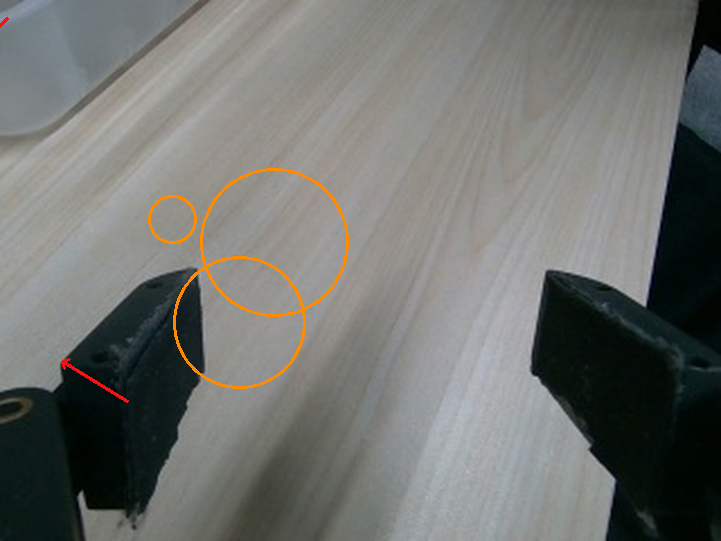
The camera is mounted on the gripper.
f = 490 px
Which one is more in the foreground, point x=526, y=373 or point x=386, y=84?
Point x=526, y=373.
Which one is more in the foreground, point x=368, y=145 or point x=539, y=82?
Point x=368, y=145.
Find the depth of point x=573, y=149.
22.8 centimetres.
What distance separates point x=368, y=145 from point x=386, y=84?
3.7 centimetres.
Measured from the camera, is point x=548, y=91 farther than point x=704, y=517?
Yes.
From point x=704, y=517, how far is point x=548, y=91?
21.6 centimetres.
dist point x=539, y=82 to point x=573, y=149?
4.2 centimetres.
